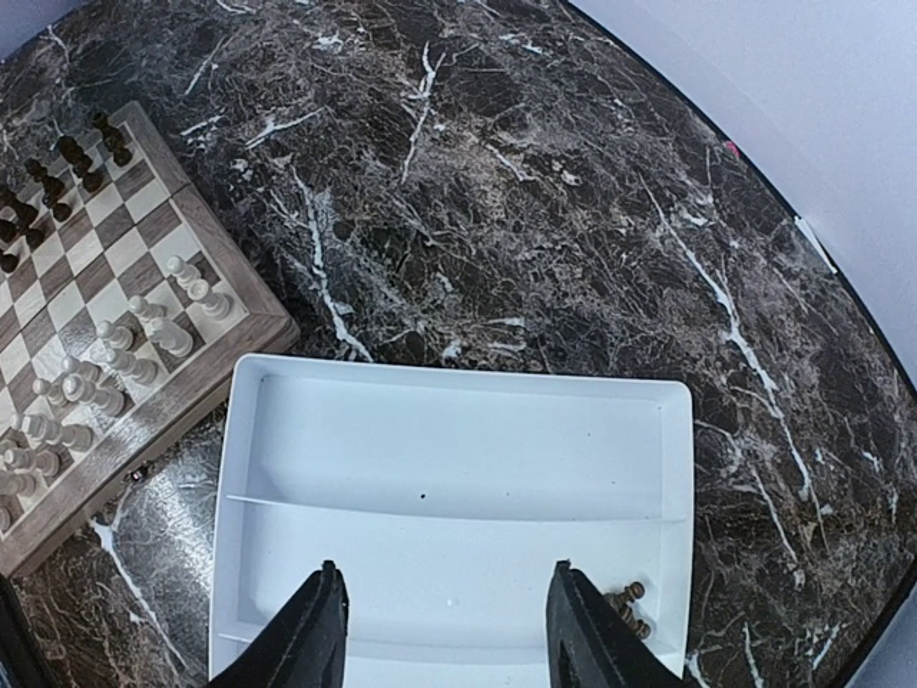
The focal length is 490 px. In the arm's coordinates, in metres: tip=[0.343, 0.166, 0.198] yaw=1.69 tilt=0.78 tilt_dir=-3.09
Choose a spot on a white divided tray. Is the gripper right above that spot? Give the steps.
White divided tray: pixel (444, 486)
Spot straight below the gripper: (428, 538)
Offset right in the picture ≈ 0.010 m
Offset up in the picture ≈ 0.030 m
Picture right, in the arm's axes = (cos(yaw), sin(yaw)) = (cos(1.69), sin(1.69)) = (-0.119, 0.993)
Picture up, in the arm's axes = (-sin(yaw), cos(yaw)) = (-0.993, -0.119)
Move = offset right × picture right + offset up × picture up = 0.010 × (-0.119, 0.993) + 0.030 × (-0.993, -0.119) = (-0.031, 0.006) m
Goal = tip + move = (0.343, 0.166) + (-0.031, 0.006) = (0.312, 0.172) m
Distance to move = √((-0.031)² + 0.006²) = 0.032 m
Lined up (within 0.02 m)? 0.032 ≥ 0.02, so no
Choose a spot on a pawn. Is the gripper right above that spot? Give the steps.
Pawn: pixel (119, 337)
Spot straight below the gripper: (428, 538)
Offset right in the picture ≈ -0.197 m
Offset up in the picture ≈ 0.109 m
Picture right, in the arm's axes = (cos(yaw), sin(yaw)) = (cos(1.69), sin(1.69)) = (-0.119, 0.993)
Picture up, in the arm's axes = (-sin(yaw), cos(yaw)) = (-0.993, -0.119)
Move = offset right × picture right + offset up × picture up = -0.197 × (-0.119, 0.993) + 0.109 × (-0.993, -0.119) = (-0.085, -0.209) m
Goal = tip + move = (0.343, 0.166) + (-0.085, -0.209) = (0.258, -0.043) m
Distance to move = √((-0.085)² + (-0.209)²) = 0.226 m
Lined up (within 0.02 m)? 0.226 ≥ 0.02, so no
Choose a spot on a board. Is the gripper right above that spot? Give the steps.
Board: pixel (96, 258)
Spot straight below the gripper: (428, 538)
Offset right in the picture ≈ -0.243 m
Offset up in the picture ≈ 0.172 m
Picture right, in the arm's axes = (cos(yaw), sin(yaw)) = (cos(1.69), sin(1.69)) = (-0.119, 0.993)
Picture up, in the arm's axes = (-sin(yaw), cos(yaw)) = (-0.993, -0.119)
Move = offset right × picture right + offset up × picture up = -0.243 × (-0.119, 0.993) + 0.172 × (-0.993, -0.119) = (-0.142, -0.262) m
Goal = tip + move = (0.343, 0.166) + (-0.142, -0.262) = (0.201, -0.096) m
Distance to move = √((-0.142)² + (-0.262)²) = 0.298 m
Lined up (within 0.02 m)? 0.298 ≥ 0.02, so no
